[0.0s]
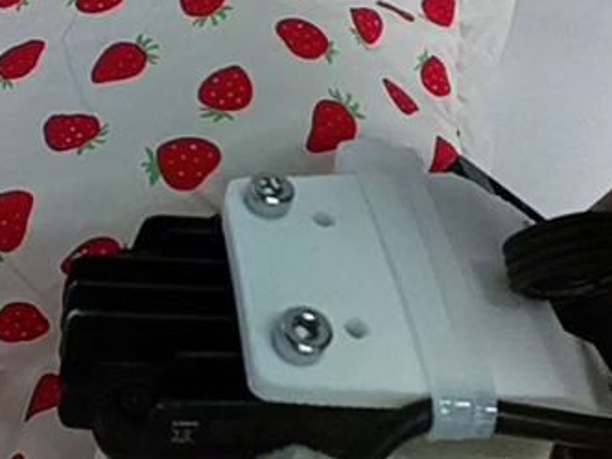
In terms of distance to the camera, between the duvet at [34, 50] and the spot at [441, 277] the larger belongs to the duvet at [34, 50].
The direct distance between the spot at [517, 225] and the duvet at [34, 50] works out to 15.7 cm.
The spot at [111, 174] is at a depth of 16.9 cm.
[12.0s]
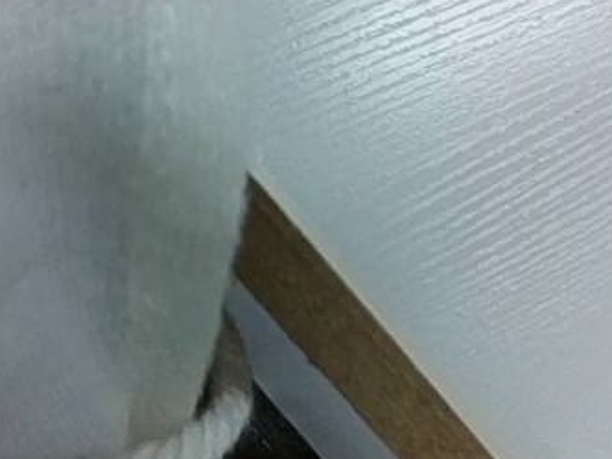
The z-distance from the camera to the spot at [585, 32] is 16.9 cm.
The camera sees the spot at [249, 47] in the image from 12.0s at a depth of 16.6 cm.
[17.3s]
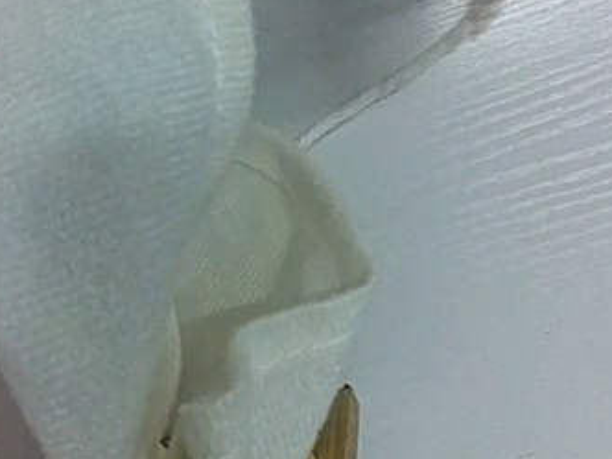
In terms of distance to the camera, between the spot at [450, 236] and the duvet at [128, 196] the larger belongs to the spot at [450, 236].
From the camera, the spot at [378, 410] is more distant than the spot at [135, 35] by 15.9 cm.
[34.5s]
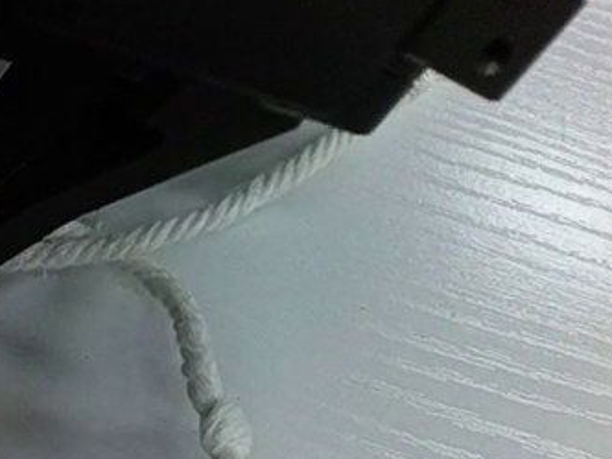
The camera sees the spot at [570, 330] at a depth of 12.8 cm.
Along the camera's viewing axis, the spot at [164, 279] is 13.1 cm out.
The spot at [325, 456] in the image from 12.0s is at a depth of 17.4 cm.
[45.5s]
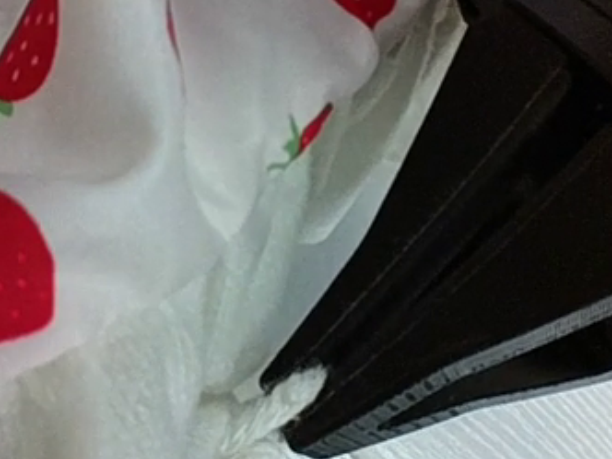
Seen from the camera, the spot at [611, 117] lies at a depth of 8.9 cm.
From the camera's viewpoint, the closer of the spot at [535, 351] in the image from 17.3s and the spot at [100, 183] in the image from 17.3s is the spot at [100, 183] in the image from 17.3s.
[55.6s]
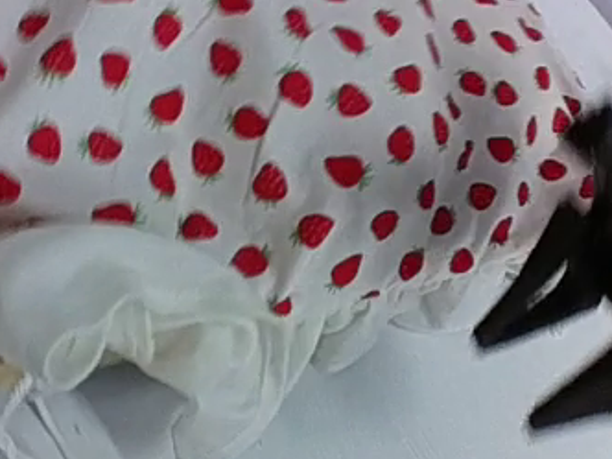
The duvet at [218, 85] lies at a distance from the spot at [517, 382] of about 31.8 cm.
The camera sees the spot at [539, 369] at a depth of 45.9 cm.
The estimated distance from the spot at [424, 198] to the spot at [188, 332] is 14.0 cm.
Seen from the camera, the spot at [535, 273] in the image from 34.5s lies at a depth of 12.9 cm.
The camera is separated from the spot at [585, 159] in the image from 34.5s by 12.8 cm.
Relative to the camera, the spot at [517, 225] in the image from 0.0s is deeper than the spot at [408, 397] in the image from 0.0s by 4.2 cm.
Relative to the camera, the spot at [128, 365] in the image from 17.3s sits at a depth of 10.0 cm.
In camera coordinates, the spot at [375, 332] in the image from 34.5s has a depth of 13.1 cm.
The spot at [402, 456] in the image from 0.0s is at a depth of 8.4 cm.
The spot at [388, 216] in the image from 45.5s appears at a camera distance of 10.1 cm.
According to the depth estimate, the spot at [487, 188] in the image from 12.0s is 17.3 cm from the camera.
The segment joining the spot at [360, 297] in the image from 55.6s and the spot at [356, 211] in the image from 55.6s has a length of 5.3 cm.
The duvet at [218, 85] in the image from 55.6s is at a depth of 27.2 cm.
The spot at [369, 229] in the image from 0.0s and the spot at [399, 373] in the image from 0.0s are 2.6 cm apart.
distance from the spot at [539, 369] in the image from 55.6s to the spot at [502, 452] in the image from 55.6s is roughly 7.8 cm
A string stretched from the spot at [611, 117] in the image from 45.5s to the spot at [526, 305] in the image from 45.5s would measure 3.2 cm.
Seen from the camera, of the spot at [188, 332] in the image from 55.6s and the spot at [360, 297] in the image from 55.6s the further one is the spot at [360, 297] in the image from 55.6s.
